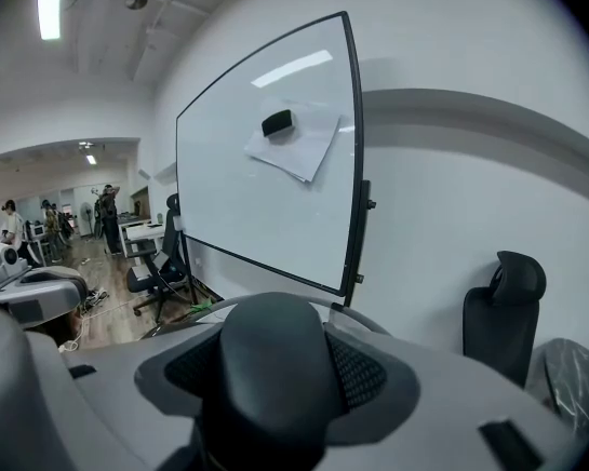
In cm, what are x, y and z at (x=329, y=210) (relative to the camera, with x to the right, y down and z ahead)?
(9.3, -6.8, 43.5)

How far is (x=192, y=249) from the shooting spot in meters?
1.65

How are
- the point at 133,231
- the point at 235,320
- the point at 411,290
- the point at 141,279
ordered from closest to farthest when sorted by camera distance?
the point at 235,320 < the point at 411,290 < the point at 141,279 < the point at 133,231

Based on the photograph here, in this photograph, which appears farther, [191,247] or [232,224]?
[191,247]

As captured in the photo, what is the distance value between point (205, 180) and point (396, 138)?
0.86 metres

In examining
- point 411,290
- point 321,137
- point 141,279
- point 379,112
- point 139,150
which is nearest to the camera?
point 321,137

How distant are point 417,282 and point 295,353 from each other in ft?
2.37

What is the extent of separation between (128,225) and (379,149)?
3.84 meters

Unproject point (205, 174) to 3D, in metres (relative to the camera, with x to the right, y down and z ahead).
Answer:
(-0.441, -0.317, 0.732)

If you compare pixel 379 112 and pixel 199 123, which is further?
pixel 199 123

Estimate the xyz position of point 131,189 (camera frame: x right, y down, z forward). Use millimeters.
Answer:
(-4643, -1431, 3321)

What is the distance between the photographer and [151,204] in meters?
2.00

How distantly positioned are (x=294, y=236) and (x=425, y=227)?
49.1 cm

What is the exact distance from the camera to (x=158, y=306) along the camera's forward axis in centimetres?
115.9

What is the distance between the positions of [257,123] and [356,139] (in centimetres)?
34.4

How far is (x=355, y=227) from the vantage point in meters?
0.41

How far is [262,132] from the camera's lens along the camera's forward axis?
1.626 feet

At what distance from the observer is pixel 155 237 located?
147.4cm

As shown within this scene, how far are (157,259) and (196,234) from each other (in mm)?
850

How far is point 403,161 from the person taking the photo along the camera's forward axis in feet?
1.75

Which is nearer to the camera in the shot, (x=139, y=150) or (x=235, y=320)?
(x=235, y=320)

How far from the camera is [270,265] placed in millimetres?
594

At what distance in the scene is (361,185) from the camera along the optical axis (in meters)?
0.38
